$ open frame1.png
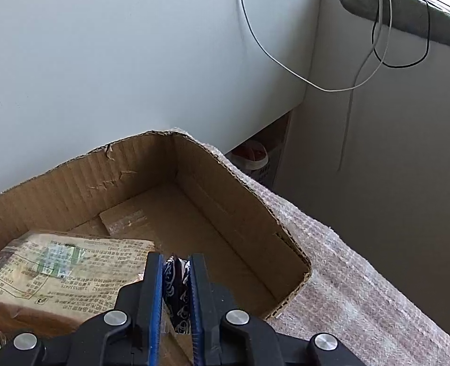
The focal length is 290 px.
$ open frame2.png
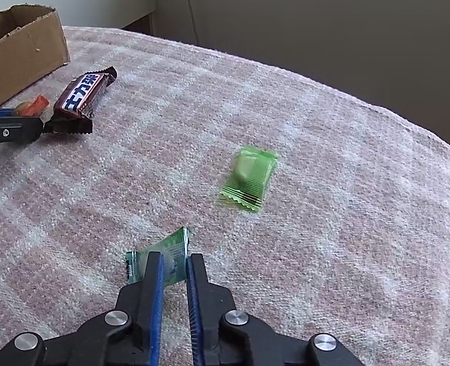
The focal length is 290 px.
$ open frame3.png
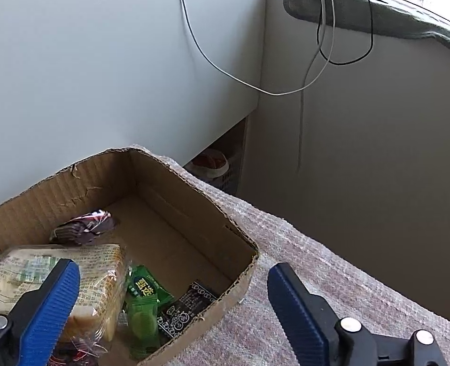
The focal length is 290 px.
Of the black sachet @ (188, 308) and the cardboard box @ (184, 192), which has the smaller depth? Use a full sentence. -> Of the black sachet @ (188, 308) and the cardboard box @ (184, 192), nearest the camera position is the black sachet.
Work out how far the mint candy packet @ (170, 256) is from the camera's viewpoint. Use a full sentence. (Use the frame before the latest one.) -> The camera is separated from the mint candy packet @ (170, 256) by 124 millimeters.
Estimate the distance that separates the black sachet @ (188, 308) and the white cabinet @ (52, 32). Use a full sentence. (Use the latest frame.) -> The estimated distance from the white cabinet @ (52, 32) to the black sachet @ (188, 308) is 273 millimeters.
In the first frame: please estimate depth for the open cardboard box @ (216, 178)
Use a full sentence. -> The camera is separated from the open cardboard box @ (216, 178) by 217 millimeters.
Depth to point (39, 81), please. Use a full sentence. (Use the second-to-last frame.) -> Relative to the camera, point (39, 81) sits at a depth of 239 millimeters.
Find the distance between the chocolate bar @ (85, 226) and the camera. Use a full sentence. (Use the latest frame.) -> Measured from the camera, the chocolate bar @ (85, 226) is 219 millimeters away.
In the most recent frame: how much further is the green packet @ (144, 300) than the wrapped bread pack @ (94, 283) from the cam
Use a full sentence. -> The extra depth of the green packet @ (144, 300) over the wrapped bread pack @ (94, 283) is 36 millimeters.
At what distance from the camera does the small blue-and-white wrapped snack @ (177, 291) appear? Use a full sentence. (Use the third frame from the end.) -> Looking through the camera, the small blue-and-white wrapped snack @ (177, 291) is about 107 millimeters away.
